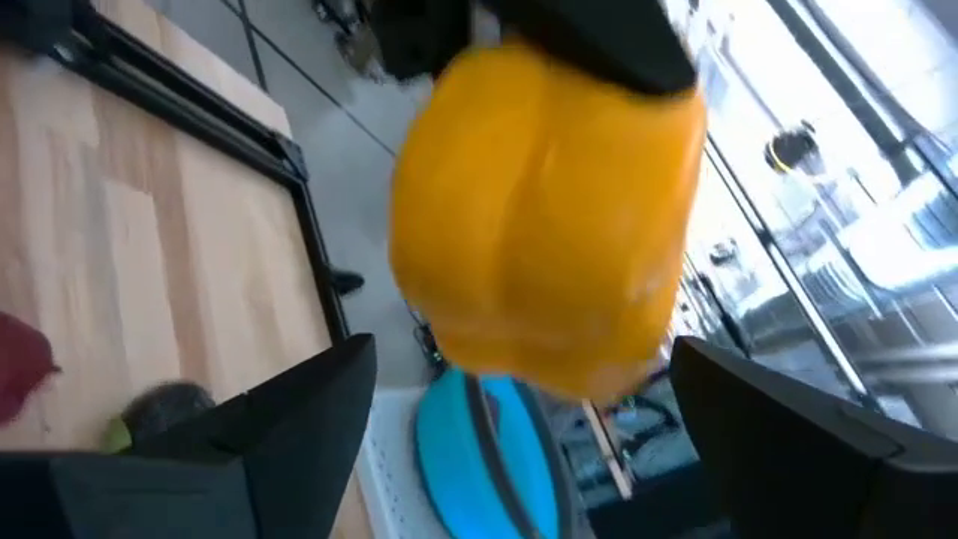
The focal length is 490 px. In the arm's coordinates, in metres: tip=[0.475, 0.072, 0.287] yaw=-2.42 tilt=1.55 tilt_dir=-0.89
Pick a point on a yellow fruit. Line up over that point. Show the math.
Yellow fruit: pixel (547, 225)
Going straight down, the gripper lands at: (528, 356)
Gap right in the image ≈ -0.026 m, ignoring height (the point only appears right of the landing spot because of the viewpoint)
Gap up in the image ≈ -0.001 m
Image right, in the arm's axes = (cos(yaw), sin(yaw)) = (cos(-2.42), sin(-2.42)) = (-0.751, -0.661)
Image up, in the arm's axes = (-sin(yaw), cos(yaw)) = (0.661, -0.751)
Move = gap right × image right + gap up × image up = -0.026 × (-0.751, -0.661) + (-0.001) × (0.661, -0.751) = (0.019, 0.018) m
Target = tip + move = (0.475, 0.072) + (0.019, 0.018) = (0.494, 0.090) m
Distance to move = √(0.019² + 0.018²) = 0.026 m
Lined up already (within 0.02 m)? 0.026 ≥ 0.02, so no
